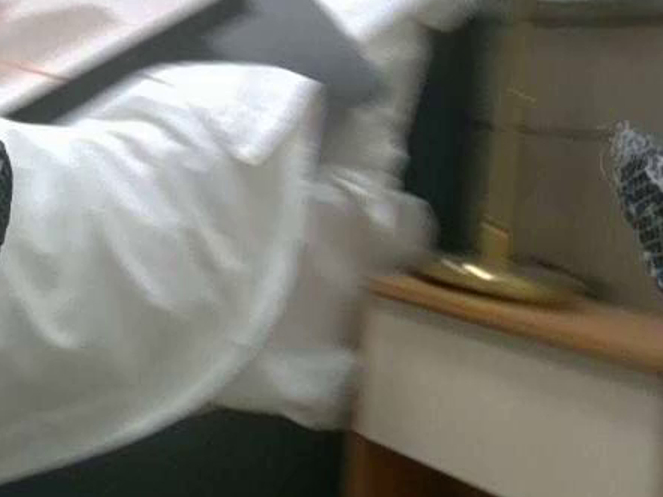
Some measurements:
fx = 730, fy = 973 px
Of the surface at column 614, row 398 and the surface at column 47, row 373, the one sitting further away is the surface at column 614, row 398.
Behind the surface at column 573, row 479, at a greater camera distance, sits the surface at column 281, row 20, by 0.12m.
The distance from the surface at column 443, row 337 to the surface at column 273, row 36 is 0.35m.
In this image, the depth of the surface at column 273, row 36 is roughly 0.92m.
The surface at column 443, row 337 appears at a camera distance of 0.89m.
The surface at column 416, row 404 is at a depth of 0.92m.
